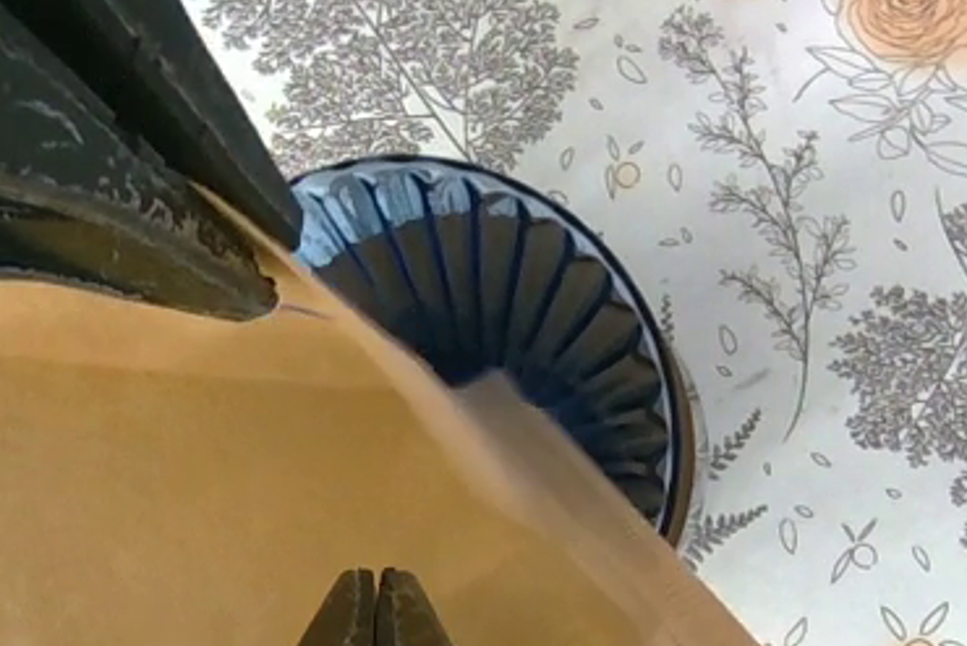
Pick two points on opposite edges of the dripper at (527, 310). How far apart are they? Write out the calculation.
Physical size ≈ 7.2 cm
Endpoints: (327, 167), (686, 424)
Apparent size = √((686 − 327)² + (424 − 167)²) = 442 px
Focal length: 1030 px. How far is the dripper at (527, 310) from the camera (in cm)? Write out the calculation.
Distance from the camera = focal length × physical size ÷ apparent size = 1030 × 7.2 ÷ 442 = 16.8 cm
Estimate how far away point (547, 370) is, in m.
0.18
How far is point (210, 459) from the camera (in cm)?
15.2
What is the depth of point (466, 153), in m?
0.33
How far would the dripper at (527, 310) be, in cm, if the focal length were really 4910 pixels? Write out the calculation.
Distance from the camera = focal length × physical size ÷ apparent size = 4910 × 7.2 ÷ 442 = 80.0 cm
